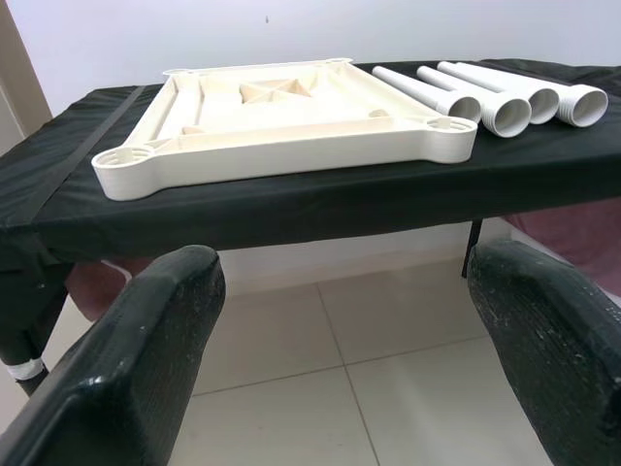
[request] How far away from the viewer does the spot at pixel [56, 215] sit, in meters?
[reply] 0.319 m
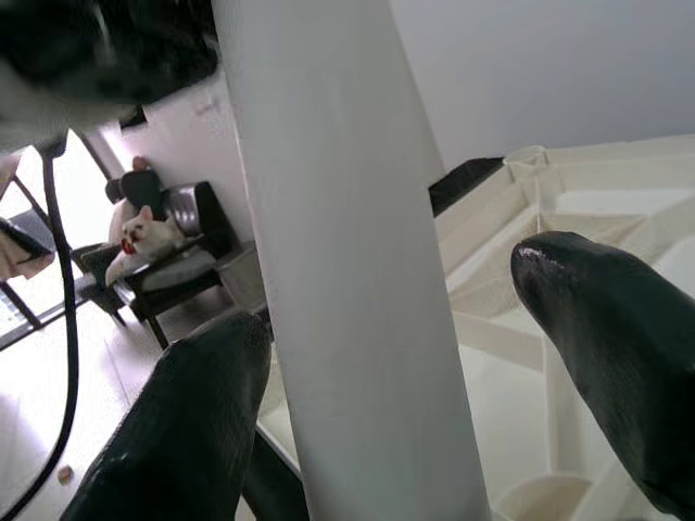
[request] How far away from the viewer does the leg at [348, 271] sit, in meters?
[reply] 0.083 m
